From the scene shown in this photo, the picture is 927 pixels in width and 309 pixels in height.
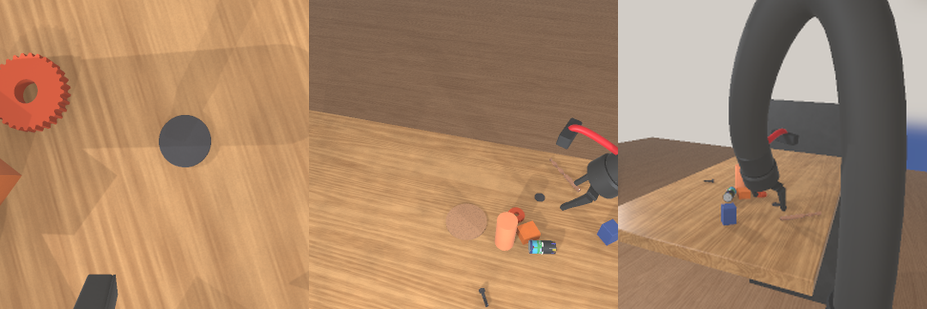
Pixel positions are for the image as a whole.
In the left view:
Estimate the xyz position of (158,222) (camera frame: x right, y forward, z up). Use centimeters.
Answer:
(0.2, 17.6, -3.1)

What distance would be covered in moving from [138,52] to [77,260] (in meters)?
0.101

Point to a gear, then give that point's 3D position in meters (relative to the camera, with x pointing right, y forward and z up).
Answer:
(15, 86), at (-0.063, 0.187, 0.032)

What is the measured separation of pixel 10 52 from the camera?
7.74 inches

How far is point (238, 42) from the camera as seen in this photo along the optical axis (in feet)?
0.570

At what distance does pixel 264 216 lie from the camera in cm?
16.7

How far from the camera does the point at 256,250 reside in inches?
6.55

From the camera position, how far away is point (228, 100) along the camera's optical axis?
0.568 feet

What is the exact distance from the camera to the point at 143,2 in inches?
7.26

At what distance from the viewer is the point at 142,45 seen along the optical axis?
0.183 metres

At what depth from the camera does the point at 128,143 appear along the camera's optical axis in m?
0.182

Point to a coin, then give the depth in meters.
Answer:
[185,141], 0.174 meters

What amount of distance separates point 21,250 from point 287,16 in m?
0.165

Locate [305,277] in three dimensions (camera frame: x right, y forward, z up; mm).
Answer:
(65, 161, -54)
